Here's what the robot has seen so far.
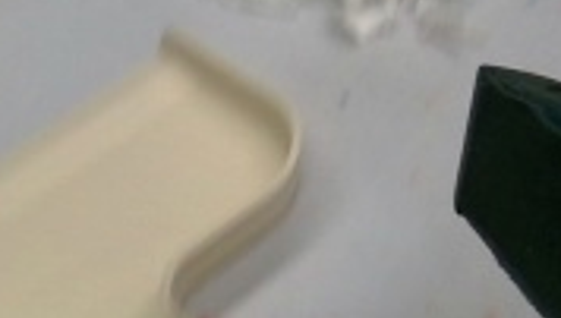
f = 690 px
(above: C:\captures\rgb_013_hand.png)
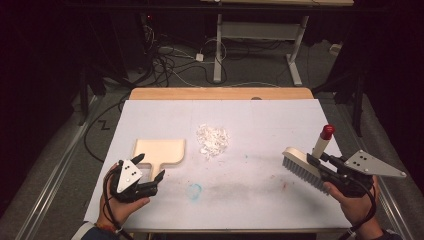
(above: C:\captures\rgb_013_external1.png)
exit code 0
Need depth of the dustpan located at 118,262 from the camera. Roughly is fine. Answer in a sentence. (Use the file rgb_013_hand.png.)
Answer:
It's about 210 mm away.
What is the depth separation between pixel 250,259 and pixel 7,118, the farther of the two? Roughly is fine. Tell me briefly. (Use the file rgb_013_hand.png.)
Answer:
57 mm farther.
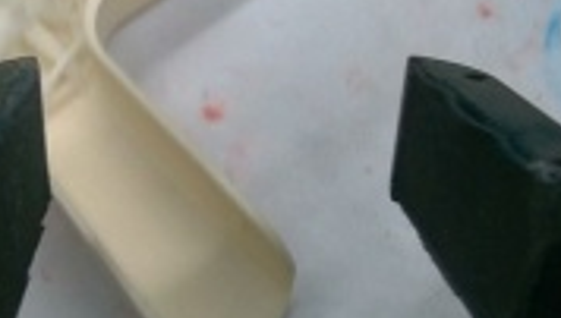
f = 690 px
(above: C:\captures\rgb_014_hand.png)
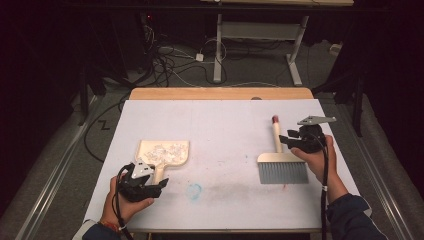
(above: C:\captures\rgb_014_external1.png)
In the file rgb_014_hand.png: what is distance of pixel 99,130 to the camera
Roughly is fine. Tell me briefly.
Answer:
148 mm from the camera.
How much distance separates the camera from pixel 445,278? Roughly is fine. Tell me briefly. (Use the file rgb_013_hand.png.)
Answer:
Roughly 198 mm.
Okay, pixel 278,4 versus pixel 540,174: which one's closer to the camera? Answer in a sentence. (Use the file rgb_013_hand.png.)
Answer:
It looks like pixel 540,174 is nearer.
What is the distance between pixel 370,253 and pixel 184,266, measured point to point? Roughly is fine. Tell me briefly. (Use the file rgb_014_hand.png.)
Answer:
Roughly 38 mm in a straight line.
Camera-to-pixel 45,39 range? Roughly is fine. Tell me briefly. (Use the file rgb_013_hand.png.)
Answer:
299 mm or so.
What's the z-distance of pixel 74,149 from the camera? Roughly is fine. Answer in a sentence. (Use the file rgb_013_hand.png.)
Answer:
It's roughly 247 mm from the lens.
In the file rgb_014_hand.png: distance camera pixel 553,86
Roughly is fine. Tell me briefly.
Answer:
Somewhere near 162 mm.
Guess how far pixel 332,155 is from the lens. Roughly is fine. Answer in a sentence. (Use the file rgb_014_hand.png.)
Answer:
I'd estimate 151 mm.
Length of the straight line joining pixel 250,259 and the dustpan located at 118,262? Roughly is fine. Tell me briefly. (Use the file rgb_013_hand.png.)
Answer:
About 42 mm apart.
